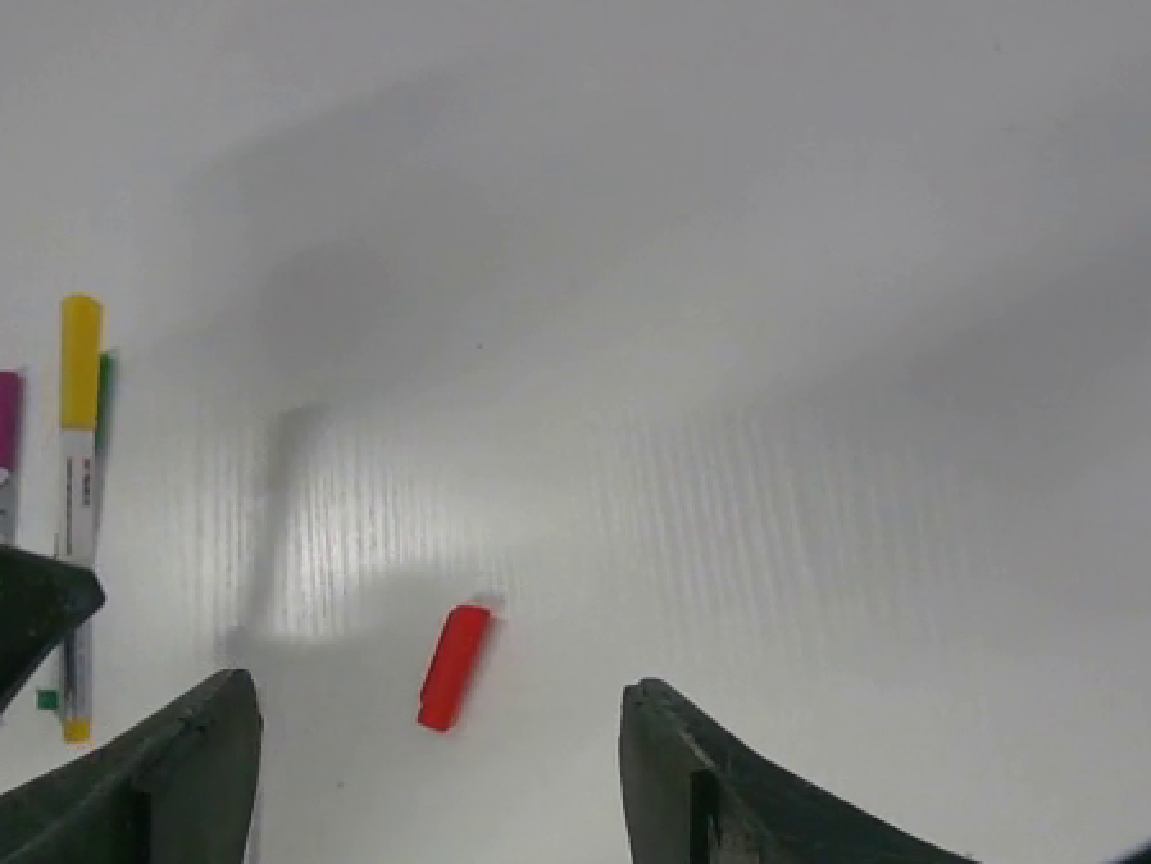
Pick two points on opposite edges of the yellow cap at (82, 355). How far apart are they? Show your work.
Real span ≈ 5.1 cm
Endpoints: (82, 296), (82, 426)
Apparent span = 426 - 296 = 130 px
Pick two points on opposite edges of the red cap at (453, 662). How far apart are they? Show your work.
Real span ≈ 4.1 cm
Endpoints: (433, 726), (473, 604)
Apparent span = sqrt((473 - 433)^2 + (726 - 604)^2) = 128 px
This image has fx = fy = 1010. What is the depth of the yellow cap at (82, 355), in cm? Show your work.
Distance = focal length * real span / apparent span = 1010 * 5.1 / 130 = 39.6 cm
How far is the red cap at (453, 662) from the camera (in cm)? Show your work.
Distance = focal length * real span / apparent span = 1010 * 4.1 / 128 = 32.4 cm
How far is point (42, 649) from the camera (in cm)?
29.4
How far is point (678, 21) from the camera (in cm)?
34.9
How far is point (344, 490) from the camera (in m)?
0.357
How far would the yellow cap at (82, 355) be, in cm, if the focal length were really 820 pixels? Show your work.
Distance = focal length * real span / apparent span = 820 * 5.1 / 130 = 32.2 cm
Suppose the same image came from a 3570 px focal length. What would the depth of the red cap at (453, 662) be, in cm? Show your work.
Distance = focal length * real span / apparent span = 3570 * 4.1 / 128 = 114.4 cm
